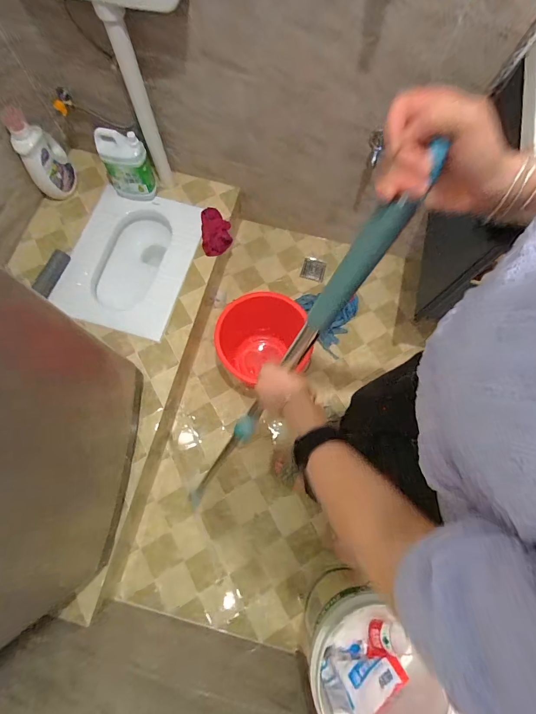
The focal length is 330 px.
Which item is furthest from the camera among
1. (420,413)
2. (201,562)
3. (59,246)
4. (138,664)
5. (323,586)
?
(59,246)

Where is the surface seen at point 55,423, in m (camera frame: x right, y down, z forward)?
(-0.614, 0.191, 0.967)

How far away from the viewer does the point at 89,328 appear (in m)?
1.030

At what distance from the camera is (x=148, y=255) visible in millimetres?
1350

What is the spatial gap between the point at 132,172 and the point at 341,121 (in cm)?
67.8

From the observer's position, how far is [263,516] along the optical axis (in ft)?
3.673

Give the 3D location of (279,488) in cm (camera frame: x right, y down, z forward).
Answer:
(3.8, 44.7, 113.6)

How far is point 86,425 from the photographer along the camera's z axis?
100.8cm

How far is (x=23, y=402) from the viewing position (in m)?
0.923

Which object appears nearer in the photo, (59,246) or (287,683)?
(287,683)

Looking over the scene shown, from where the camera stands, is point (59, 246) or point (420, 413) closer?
point (420, 413)

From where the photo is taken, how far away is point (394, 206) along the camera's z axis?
294 mm

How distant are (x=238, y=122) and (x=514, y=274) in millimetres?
1116

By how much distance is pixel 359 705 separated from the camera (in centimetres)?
73.3

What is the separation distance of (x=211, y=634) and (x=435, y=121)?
4.120ft

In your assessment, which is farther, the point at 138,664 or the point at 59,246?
the point at 59,246

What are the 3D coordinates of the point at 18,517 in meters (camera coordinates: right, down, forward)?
(-0.663, 0.426, 0.891)

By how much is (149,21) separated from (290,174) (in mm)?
496

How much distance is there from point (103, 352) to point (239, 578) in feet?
2.692

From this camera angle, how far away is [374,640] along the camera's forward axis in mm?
832

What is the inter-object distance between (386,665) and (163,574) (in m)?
0.665

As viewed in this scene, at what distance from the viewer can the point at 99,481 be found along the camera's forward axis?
100.1cm

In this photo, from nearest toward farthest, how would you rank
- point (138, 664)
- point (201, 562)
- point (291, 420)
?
point (291, 420)
point (138, 664)
point (201, 562)
